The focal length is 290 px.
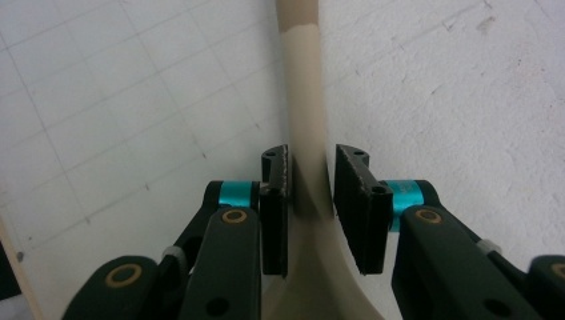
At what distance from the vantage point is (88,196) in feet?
0.35

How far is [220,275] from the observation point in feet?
0.16

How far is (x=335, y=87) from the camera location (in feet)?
0.39

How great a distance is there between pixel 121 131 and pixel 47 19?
60 mm

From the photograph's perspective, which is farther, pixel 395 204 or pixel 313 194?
pixel 313 194

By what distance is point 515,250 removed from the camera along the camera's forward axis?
0.358 feet

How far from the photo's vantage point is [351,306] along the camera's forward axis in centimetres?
8.7

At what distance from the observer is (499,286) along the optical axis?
4.7cm

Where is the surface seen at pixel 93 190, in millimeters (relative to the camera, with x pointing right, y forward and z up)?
(-71, 108, -11)

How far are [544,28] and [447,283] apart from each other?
0.14m

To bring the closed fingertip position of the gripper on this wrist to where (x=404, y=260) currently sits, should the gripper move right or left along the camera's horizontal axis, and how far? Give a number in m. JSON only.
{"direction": "right", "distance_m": 0.018}

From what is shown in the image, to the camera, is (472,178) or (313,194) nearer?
(313,194)

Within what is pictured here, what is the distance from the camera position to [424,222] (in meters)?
0.06

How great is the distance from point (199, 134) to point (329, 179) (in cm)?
5.4

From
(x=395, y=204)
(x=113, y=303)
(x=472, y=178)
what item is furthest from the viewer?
(x=472, y=178)

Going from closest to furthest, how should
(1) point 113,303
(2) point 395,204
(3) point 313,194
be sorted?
1. (1) point 113,303
2. (2) point 395,204
3. (3) point 313,194

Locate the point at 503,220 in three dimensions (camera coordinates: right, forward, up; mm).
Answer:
(86, 111, -24)

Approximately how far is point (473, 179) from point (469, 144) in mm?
14

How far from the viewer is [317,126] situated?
3.89 inches

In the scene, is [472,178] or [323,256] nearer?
[323,256]

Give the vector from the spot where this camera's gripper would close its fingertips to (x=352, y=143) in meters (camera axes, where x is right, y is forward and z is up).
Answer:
(0.019, 0.002, 0.013)

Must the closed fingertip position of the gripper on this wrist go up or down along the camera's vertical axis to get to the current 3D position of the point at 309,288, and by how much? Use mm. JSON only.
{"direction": "down", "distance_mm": 32}

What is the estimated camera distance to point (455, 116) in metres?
0.12

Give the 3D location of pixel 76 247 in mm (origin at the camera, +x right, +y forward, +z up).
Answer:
(-74, 104, -32)

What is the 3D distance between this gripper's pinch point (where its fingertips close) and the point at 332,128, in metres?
0.02

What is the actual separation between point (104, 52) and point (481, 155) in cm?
16.0

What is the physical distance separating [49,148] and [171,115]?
0.05 m
